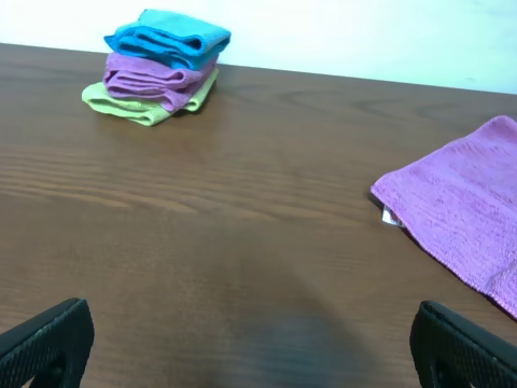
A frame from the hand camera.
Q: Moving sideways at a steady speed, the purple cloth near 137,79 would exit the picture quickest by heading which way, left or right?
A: left
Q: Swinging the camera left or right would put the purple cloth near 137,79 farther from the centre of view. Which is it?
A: right
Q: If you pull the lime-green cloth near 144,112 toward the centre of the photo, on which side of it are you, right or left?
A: right
